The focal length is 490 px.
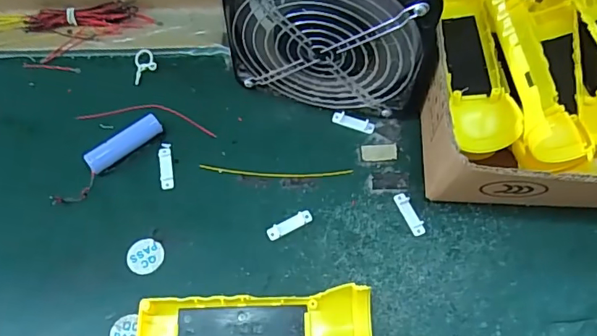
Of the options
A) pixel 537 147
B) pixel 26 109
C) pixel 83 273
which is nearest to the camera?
pixel 537 147

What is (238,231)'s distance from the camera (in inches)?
15.38

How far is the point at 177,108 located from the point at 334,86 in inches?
5.64

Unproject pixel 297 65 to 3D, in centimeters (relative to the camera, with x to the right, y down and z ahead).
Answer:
(-0.1, -8.2, 39.3)

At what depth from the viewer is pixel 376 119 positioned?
0.436 metres

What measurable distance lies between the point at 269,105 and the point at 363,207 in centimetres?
12.7

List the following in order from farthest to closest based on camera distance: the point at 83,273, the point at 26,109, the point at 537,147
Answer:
the point at 26,109
the point at 83,273
the point at 537,147

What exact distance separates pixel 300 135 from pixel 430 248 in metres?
0.144

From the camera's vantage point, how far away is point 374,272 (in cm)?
37.8

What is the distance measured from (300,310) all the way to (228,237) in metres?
0.082

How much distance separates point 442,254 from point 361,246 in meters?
0.064

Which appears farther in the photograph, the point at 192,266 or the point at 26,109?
the point at 26,109

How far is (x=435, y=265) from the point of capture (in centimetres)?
38.1

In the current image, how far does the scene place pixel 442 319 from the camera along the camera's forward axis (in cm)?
36.3

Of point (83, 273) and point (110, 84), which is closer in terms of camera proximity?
point (83, 273)

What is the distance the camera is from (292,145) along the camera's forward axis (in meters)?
0.426

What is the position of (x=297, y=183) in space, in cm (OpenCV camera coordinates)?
(-0.1, 1.3, 41.1)

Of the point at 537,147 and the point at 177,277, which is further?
the point at 177,277

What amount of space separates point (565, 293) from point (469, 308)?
0.076 m

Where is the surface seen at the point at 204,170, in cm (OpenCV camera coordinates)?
(-7.9, 0.2, 41.4)

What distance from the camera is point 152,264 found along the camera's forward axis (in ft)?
1.245

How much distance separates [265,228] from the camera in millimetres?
392

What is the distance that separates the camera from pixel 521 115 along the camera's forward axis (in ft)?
1.157
